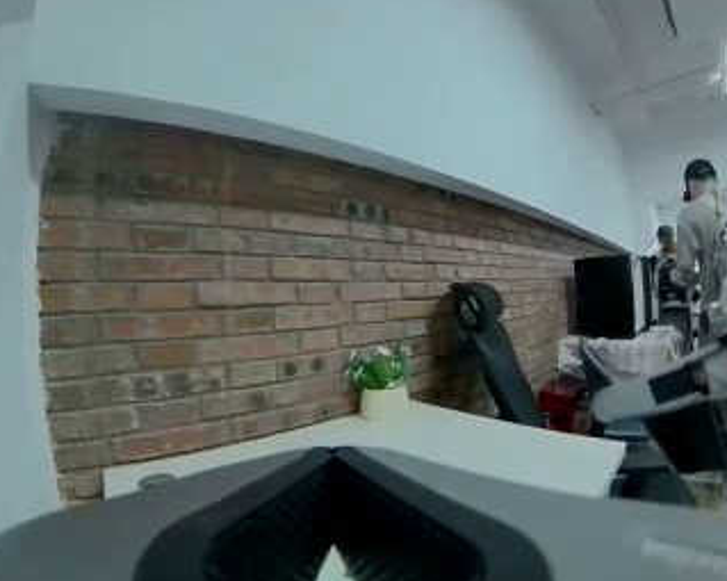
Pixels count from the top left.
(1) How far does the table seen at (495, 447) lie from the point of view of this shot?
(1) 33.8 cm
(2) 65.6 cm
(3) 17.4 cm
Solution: (2)
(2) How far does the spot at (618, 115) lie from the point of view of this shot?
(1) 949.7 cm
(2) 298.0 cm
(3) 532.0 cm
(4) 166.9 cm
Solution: (2)
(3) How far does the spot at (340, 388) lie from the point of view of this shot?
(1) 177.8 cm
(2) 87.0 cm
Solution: (2)
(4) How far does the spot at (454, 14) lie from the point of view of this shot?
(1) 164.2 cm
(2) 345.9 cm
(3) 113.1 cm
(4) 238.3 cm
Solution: (3)
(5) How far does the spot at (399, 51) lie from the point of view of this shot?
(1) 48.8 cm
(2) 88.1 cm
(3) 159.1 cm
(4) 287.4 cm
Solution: (2)
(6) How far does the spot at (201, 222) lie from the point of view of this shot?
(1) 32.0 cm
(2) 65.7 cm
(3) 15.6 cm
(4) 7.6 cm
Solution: (2)
